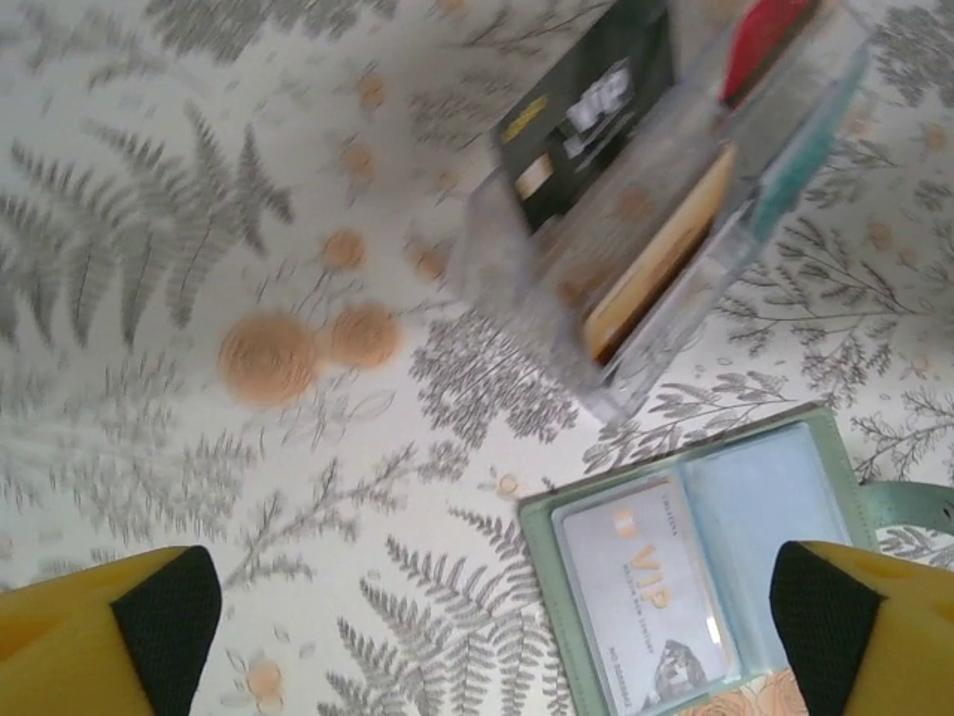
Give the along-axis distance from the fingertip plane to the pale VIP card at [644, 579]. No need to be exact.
About 11 centimeters.
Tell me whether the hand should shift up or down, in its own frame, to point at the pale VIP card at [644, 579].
Down.
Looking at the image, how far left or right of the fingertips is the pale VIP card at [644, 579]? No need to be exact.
Right: 7 centimeters.
